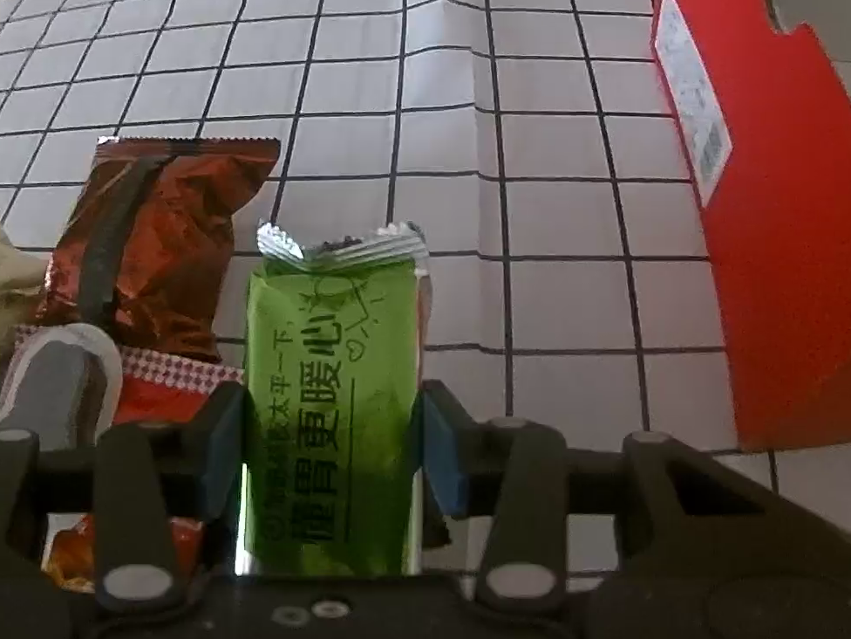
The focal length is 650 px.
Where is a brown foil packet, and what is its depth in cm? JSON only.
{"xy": [164, 235], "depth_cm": 21.3}
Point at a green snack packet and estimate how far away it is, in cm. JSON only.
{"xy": [334, 401], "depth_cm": 12.0}
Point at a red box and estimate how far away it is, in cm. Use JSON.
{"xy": [783, 209], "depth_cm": 15.7}
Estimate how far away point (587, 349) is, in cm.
21.2
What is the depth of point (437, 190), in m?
0.26
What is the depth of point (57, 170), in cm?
30.7
